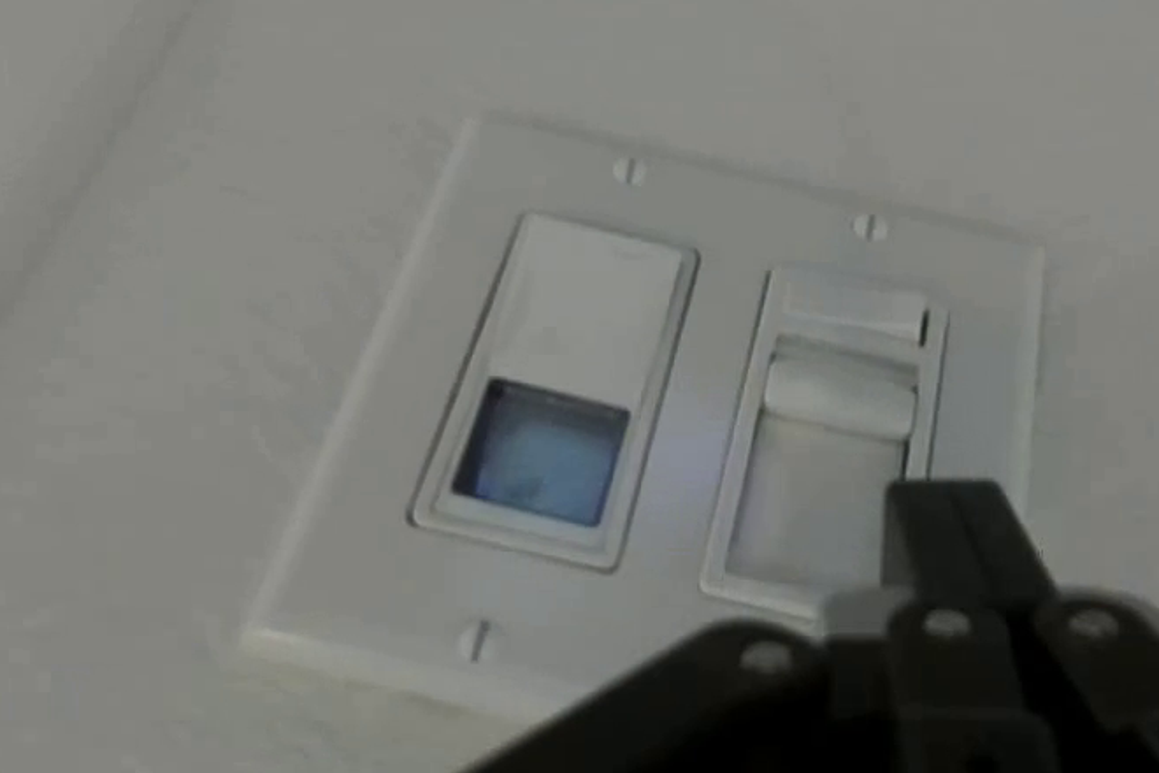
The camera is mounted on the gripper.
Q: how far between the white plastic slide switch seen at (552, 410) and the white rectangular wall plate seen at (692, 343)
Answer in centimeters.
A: 2.8 cm.
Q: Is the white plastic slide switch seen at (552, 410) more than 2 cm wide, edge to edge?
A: Yes.
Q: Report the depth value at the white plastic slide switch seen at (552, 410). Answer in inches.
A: 8.4 in.
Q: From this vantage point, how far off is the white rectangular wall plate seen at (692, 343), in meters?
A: 0.224 m.
